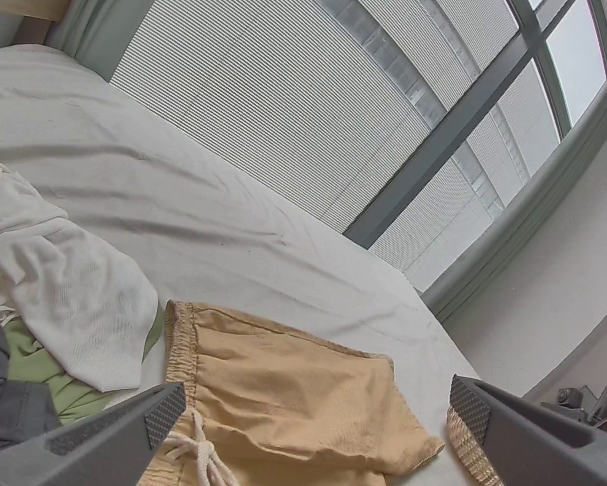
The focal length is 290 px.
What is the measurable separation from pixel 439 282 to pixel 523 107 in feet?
4.028

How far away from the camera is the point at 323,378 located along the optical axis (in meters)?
0.369

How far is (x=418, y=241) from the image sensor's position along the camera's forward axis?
5.209 feet

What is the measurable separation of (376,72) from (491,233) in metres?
1.208

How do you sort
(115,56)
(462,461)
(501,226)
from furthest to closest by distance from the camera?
(501,226) > (115,56) > (462,461)

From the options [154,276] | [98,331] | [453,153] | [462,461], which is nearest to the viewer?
[98,331]

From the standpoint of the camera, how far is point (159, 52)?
0.842m

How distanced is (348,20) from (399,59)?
29.6 cm

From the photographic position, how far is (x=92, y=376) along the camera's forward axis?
0.192m

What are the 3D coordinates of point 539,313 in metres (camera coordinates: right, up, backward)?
(1.549, -0.467, -1.503)

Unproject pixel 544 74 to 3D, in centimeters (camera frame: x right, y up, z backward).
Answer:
(146.6, 103.6, -124.0)

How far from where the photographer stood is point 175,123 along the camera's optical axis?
0.988m

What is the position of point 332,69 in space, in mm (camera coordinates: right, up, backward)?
(117, 713, -1054)

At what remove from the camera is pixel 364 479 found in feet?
0.869

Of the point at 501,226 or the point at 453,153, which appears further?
the point at 501,226

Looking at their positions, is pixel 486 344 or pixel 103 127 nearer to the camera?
pixel 103 127

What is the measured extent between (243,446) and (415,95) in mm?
1454

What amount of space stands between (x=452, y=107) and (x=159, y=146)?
4.563 feet

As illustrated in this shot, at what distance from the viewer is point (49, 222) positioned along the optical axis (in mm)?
222

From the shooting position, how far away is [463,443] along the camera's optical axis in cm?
42.4

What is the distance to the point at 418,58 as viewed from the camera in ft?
3.645

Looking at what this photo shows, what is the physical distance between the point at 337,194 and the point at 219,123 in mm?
638

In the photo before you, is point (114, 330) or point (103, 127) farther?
point (103, 127)
